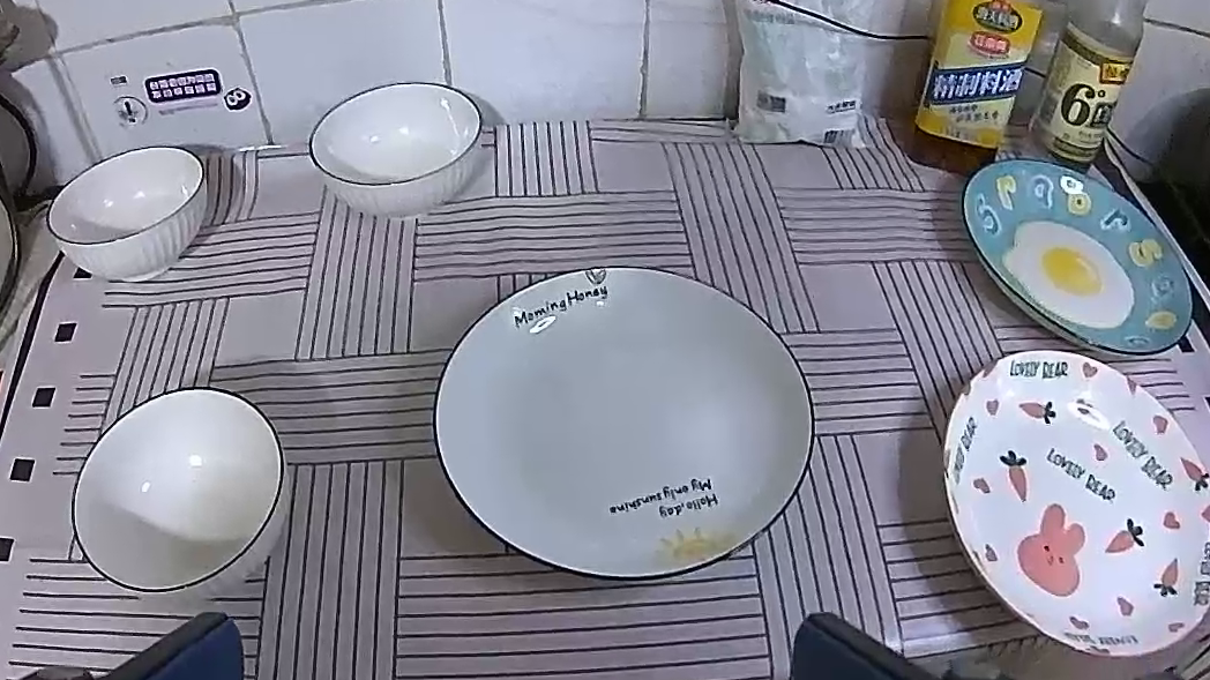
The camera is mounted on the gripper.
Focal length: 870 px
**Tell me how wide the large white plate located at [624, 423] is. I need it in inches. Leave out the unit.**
8.0

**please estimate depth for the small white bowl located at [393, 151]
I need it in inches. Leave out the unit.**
23.4

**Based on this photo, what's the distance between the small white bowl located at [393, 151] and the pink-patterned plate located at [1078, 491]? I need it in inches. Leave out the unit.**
19.9

